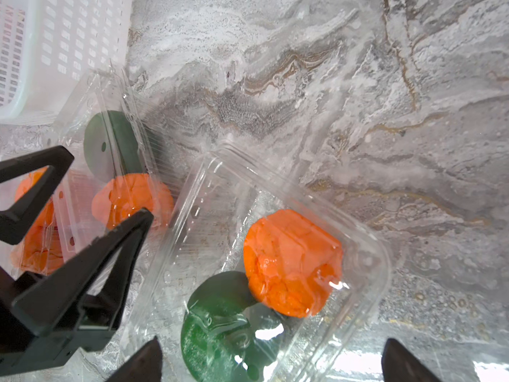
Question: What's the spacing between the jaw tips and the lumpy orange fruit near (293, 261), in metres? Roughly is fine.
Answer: 0.05 metres

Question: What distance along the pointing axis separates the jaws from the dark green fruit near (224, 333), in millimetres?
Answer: 37 millimetres

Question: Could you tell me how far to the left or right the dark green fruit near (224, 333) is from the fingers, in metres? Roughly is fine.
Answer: Left: 0.03 metres

